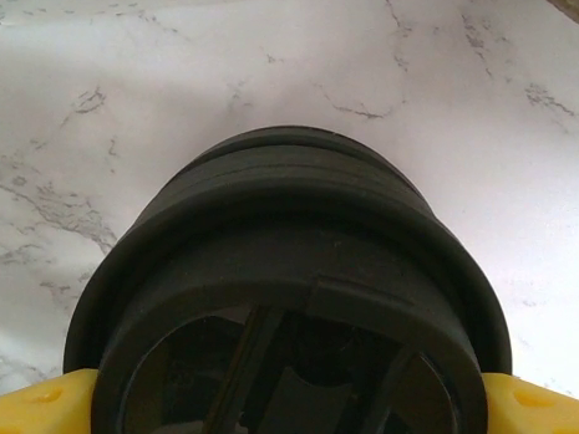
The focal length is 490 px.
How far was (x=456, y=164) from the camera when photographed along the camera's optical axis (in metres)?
0.187

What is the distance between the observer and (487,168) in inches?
7.34

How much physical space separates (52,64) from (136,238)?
0.436 ft

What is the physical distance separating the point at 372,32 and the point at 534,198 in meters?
0.088

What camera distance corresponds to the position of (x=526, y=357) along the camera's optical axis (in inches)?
7.81

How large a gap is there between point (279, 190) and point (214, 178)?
15 millimetres

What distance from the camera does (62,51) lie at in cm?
18.7

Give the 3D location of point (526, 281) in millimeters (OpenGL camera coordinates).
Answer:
(93, -25, -193)

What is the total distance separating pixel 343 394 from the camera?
83 millimetres

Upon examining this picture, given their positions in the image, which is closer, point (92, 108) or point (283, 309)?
point (283, 309)

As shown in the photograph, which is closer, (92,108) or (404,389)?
(404,389)

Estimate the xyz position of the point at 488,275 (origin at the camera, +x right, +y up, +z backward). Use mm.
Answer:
(79, -23, -194)

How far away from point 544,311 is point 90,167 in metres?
0.190

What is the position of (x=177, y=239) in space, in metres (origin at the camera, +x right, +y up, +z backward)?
(-0.021, -0.004, -0.091)

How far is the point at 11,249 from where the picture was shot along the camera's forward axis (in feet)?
0.662

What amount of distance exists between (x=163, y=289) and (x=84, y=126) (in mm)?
136

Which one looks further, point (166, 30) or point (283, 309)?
point (166, 30)

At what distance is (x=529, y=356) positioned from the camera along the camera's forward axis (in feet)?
0.650

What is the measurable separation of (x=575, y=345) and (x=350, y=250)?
0.527 ft

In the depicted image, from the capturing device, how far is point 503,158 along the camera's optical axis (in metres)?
0.186

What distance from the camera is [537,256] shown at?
0.628ft
